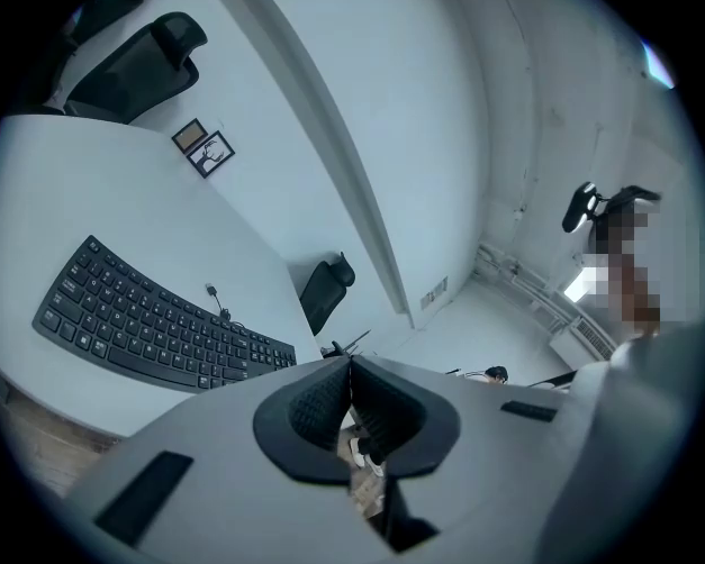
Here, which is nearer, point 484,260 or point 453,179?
point 453,179

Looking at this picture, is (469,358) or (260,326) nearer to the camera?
(260,326)

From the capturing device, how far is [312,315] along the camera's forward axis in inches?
45.61

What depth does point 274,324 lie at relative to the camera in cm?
46.5

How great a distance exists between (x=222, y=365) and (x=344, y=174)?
41.85 inches

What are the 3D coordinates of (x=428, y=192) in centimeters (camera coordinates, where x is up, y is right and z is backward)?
(67.4, 57.9, -113.2)

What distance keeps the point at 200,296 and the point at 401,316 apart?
7.421 feet

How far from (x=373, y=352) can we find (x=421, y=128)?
2647 millimetres

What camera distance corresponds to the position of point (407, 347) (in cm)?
250.4

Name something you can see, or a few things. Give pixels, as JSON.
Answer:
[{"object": "keyboard", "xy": [154, 325]}]

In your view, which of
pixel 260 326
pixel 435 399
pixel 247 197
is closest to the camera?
pixel 435 399

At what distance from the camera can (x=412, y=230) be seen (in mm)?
1268

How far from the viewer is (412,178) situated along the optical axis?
39.04 inches

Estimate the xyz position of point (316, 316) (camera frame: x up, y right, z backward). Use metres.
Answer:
(-0.249, -0.260, -1.199)

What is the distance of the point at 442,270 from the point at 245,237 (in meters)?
1.98

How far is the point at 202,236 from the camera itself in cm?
37.2

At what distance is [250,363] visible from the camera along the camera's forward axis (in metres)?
0.25

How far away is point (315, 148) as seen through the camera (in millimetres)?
760
